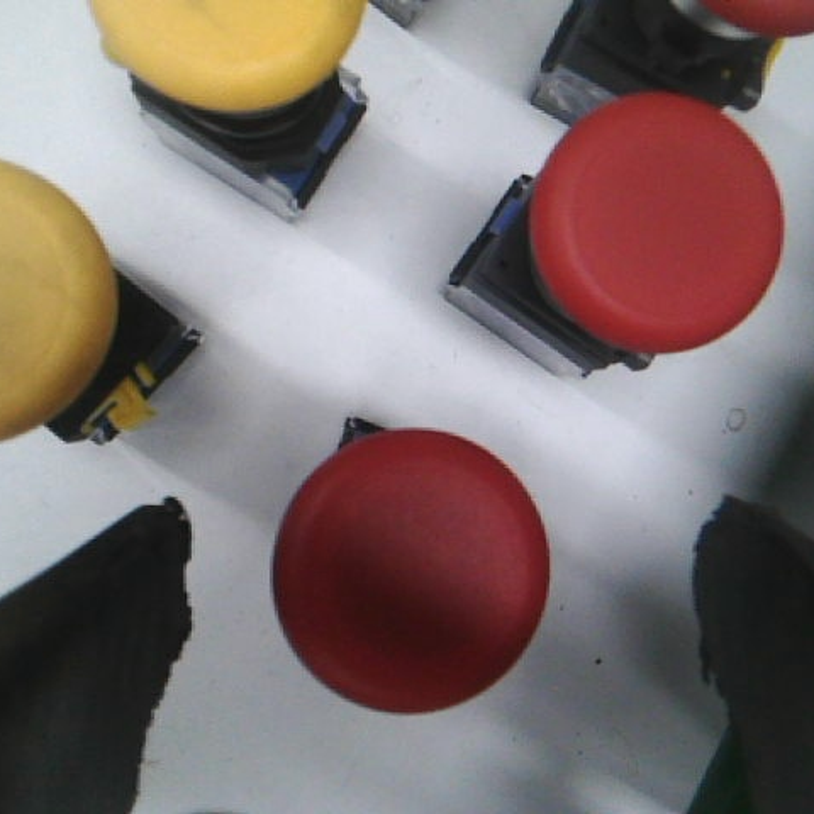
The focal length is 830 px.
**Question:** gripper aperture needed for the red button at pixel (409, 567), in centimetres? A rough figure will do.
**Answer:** approximately 4 centimeters

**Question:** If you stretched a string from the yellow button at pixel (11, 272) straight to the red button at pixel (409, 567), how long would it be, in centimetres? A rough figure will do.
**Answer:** approximately 6 centimeters

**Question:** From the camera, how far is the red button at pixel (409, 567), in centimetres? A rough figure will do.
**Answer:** approximately 11 centimeters

